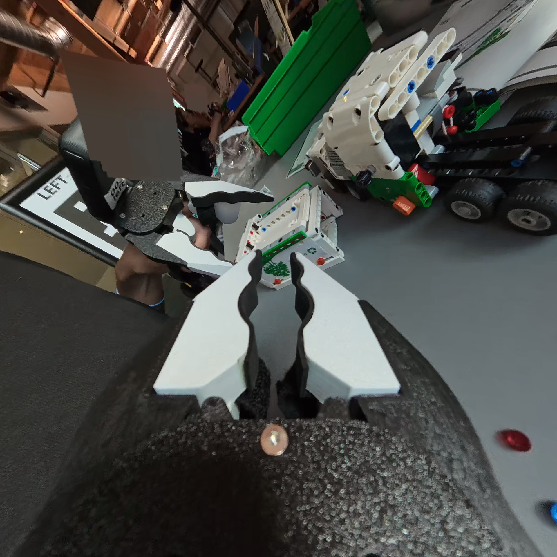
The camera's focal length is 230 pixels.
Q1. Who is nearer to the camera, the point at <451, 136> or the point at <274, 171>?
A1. the point at <451, 136>

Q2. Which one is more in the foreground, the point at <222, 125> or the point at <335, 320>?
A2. the point at <335, 320>

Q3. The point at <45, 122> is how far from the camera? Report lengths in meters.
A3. 3.14 m

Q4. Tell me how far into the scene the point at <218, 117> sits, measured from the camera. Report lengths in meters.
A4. 2.83 m

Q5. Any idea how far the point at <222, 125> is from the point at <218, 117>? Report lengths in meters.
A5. 0.10 m

